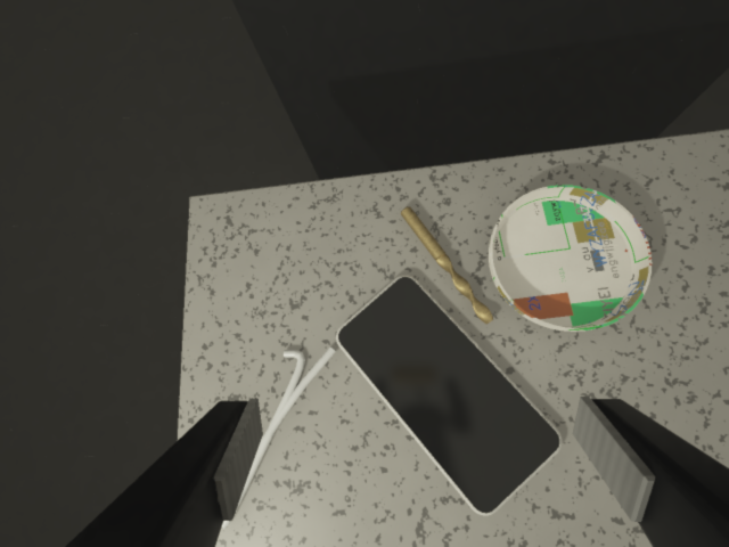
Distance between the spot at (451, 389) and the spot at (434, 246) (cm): 10.4 centimetres
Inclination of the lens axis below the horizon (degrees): 74°
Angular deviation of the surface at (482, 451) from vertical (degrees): 90°
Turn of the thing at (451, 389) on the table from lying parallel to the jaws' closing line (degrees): 50°
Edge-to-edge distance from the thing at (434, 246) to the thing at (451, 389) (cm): 1.5 centimetres
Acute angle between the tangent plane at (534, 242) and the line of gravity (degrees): 90°
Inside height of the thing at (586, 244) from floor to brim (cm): 1.6 centimetres
